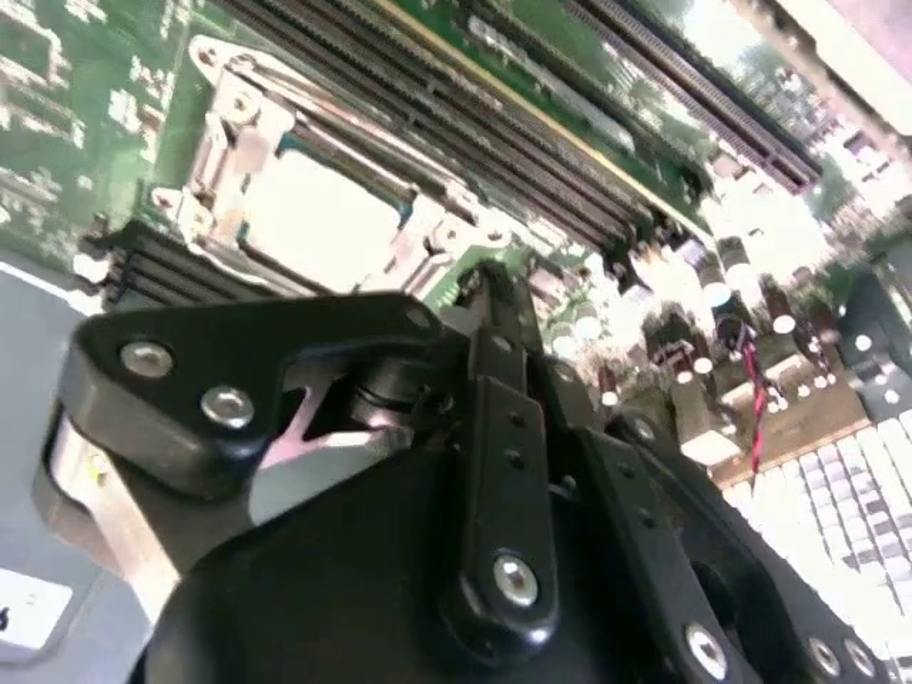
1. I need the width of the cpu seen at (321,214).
0.047 m
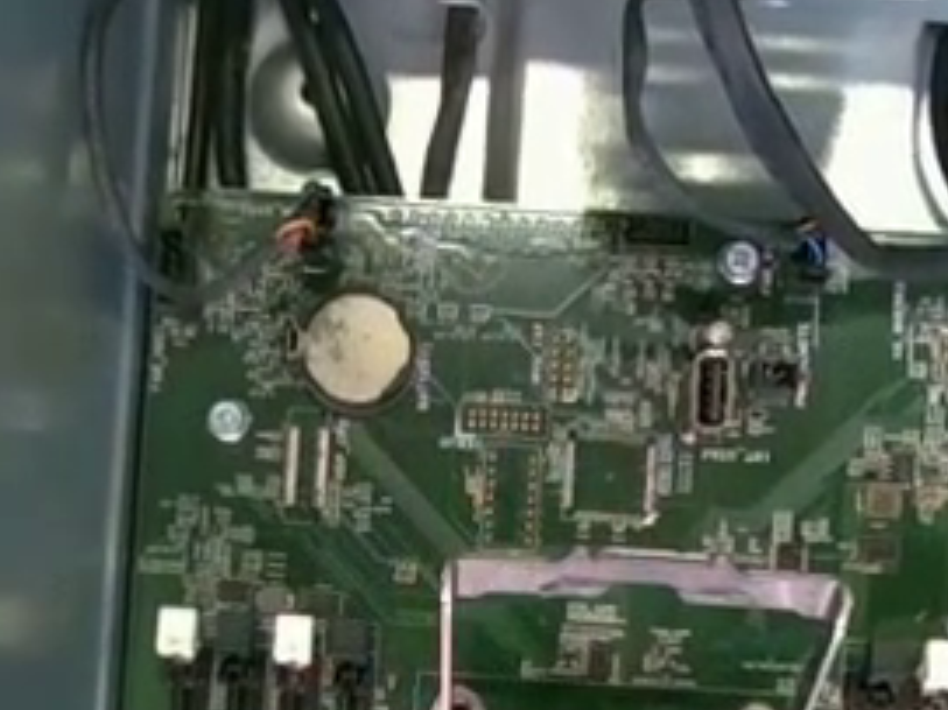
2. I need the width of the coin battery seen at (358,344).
0.020 m
